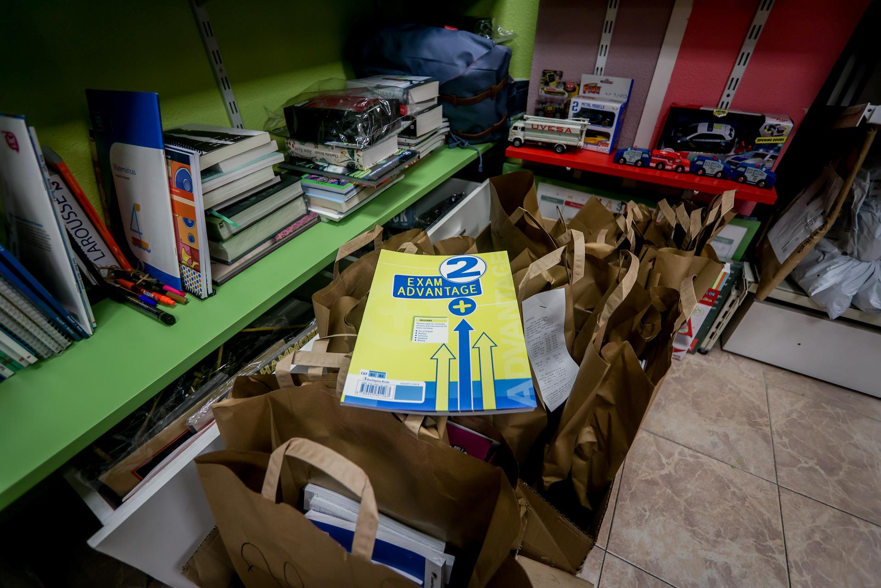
Could you tell me how long the wrapped package in plastic located at column 341, row 115 is in the real world?
a: 19.1 cm
b: 13.4 cm
c: 27.2 cm
c
Tell me the distance from the camera to the hardcover book located at column 136, row 178.
a: 40.5 cm
b: 127.7 cm
c: 71.9 cm
c
Next: overall length of the hardcover book located at column 136, row 178.
a: 46.1 cm
b: 30.5 cm
b
